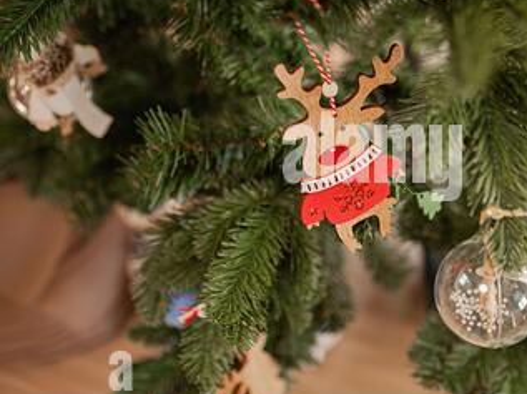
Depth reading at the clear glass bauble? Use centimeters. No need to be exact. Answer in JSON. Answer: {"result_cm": 61}
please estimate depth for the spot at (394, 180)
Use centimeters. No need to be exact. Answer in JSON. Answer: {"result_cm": 61}
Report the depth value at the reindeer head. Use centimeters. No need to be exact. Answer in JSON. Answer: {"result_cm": 60}
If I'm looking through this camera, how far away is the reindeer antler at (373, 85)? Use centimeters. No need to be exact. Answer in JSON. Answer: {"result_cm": 59}
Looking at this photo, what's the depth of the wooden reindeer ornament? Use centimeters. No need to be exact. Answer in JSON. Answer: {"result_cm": 60}
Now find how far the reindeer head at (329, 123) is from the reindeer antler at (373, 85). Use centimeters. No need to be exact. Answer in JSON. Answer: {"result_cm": 3}
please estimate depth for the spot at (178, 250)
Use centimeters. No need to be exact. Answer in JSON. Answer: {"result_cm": 66}
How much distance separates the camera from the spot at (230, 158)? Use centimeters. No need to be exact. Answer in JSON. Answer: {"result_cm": 67}
